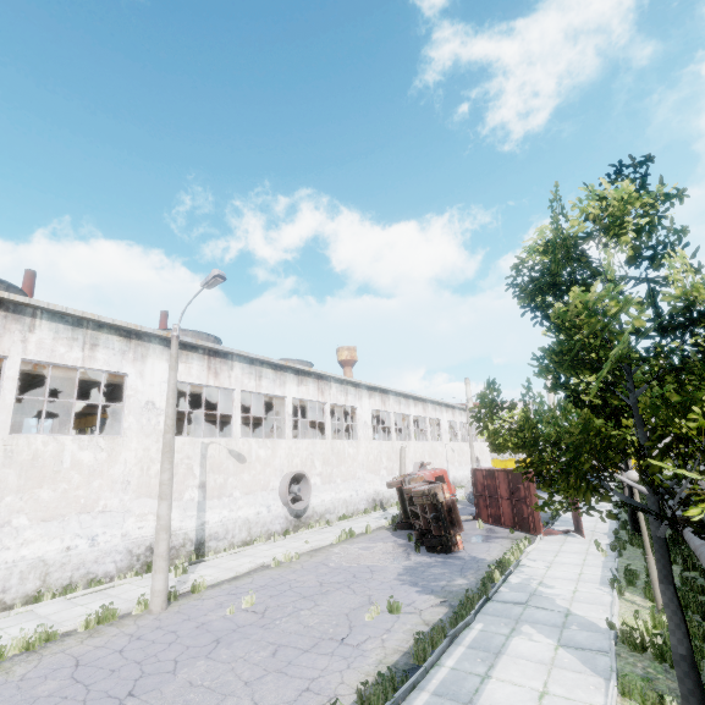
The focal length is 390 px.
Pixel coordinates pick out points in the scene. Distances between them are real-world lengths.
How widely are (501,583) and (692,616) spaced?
4.75m

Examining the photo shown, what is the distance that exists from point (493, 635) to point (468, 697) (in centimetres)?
261

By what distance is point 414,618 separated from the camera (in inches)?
399

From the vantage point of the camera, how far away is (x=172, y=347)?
527 inches

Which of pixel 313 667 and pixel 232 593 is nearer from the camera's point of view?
pixel 313 667

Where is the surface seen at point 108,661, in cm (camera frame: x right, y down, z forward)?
(-545, 691, 843)

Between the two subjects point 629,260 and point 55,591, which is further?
point 55,591

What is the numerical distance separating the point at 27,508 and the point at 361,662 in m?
12.0

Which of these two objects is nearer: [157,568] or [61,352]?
[157,568]

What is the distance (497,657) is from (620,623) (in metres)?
3.65

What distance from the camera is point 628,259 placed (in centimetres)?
715

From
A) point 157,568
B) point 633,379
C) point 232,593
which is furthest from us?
point 232,593

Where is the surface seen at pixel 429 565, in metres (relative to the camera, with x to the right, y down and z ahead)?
(2.95, 8.26, 15.01)

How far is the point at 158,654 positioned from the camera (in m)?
8.69

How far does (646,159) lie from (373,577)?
549 inches

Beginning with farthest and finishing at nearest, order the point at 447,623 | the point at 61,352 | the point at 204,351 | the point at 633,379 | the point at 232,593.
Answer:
the point at 204,351 → the point at 61,352 → the point at 232,593 → the point at 447,623 → the point at 633,379

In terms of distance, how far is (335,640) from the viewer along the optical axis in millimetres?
9048

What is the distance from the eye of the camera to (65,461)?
13.8m

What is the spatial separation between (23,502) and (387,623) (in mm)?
12288

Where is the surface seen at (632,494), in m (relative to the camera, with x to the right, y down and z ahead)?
(12.59, 6.45, 17.81)

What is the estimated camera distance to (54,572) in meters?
12.9

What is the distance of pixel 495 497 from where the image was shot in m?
22.4

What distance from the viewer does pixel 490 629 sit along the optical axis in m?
9.35
